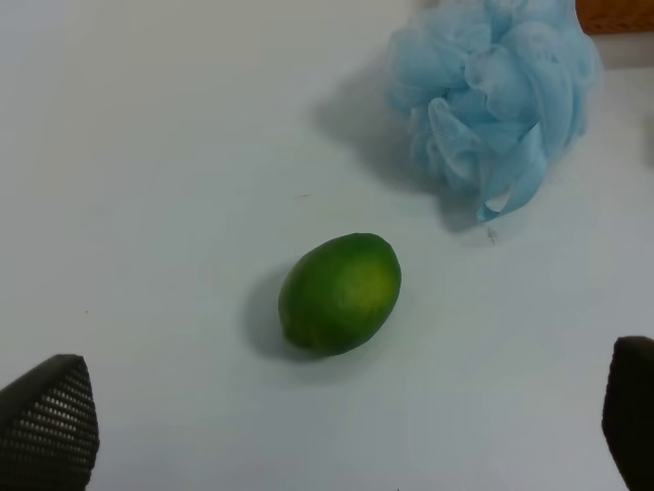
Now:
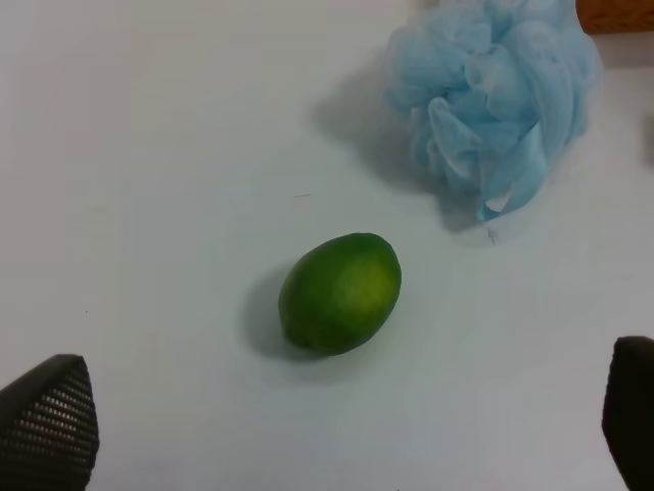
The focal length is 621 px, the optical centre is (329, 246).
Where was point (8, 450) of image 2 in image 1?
on the gripper
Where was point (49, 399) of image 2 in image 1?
on the gripper
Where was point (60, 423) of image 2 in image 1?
on the gripper
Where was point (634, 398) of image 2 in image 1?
on the gripper
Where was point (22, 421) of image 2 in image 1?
on the gripper
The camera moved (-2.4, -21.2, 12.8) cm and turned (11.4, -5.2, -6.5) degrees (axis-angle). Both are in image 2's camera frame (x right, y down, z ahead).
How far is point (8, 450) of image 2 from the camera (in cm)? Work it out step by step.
Same point in image 1: it moves with the camera, so can't triangulate
Depth by eye ≈ 8.6 cm
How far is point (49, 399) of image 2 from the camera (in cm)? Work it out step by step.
Same point in image 1: it moves with the camera, so can't triangulate
Depth by eye ≈ 9.8 cm
